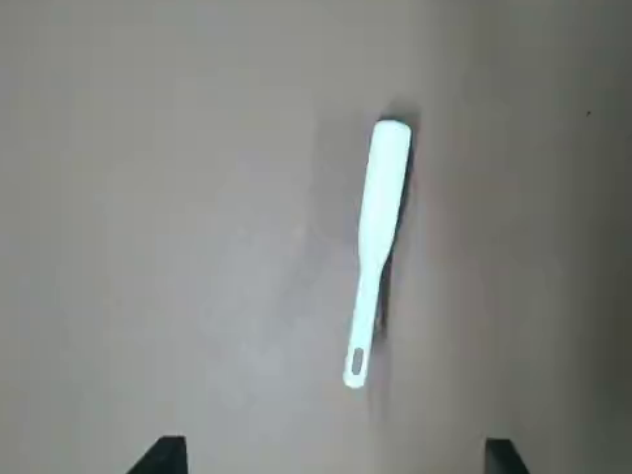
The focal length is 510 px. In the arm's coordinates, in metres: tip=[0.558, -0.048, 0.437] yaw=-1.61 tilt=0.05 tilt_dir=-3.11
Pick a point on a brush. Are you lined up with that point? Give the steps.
Brush: at (375, 246)
Where the gripper would land: (362, 266)
Gap right in the image: about 0.013 m
Gap up in the image: about 0.022 m
Image right, in the arm's axes = (cos(yaw), sin(yaw)) = (cos(-1.61), sin(-1.61)) = (-0.039, -0.999)
Image up, in the arm's axes = (-sin(yaw), cos(yaw)) = (0.999, -0.039)
Move = gap right * image right + gap up * image up = 0.013 * (-0.039, -0.999) + 0.022 * (0.999, -0.039) = (0.021, -0.014) m
Target = tip + move = (0.558, -0.048) + (0.021, -0.014) = (0.579, -0.062) m
Distance to move = sqrt(0.021^2 + (-0.014)^2) = 0.025 m
Lined up (within 0.02 m)? 0.025 >= 0.02, so no
